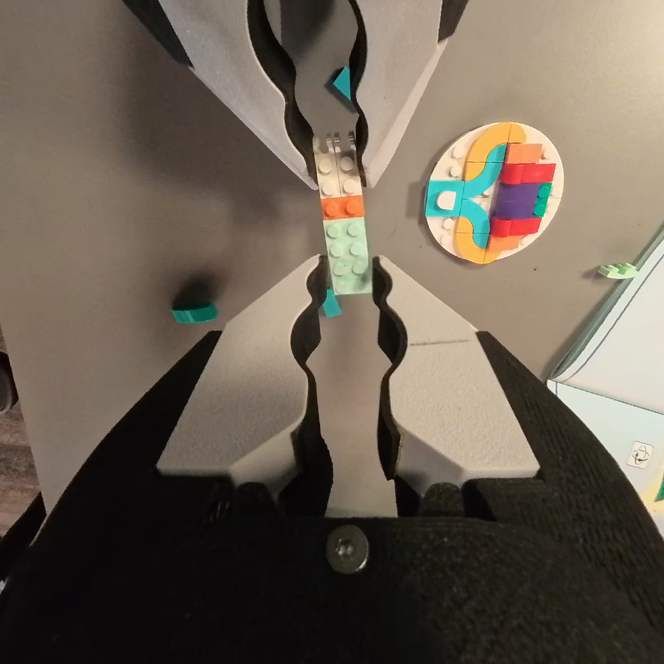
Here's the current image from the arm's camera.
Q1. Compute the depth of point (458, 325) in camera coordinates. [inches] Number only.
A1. 3.8

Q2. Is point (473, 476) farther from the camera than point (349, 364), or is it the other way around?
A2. point (349, 364)

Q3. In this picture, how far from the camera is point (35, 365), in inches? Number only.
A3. 8.8

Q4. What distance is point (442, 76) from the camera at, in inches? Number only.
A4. 5.4

